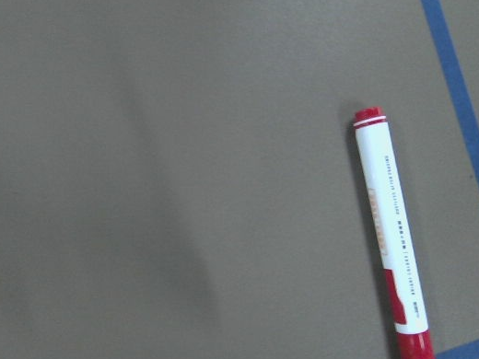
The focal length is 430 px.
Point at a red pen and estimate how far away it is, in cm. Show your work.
Location: (396, 248)
Edge pixels: (381, 255), (413, 249)
Span in the image = √((413 - 381)² + (255 - 249)²) = 33 px
Actual span ≈ 1.6 cm
Depth = focal length × actual span / span in the image = 430 × 1.6 / 33 = 20.8 cm
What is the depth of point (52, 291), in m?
0.218
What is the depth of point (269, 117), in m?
0.225
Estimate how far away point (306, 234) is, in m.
0.226
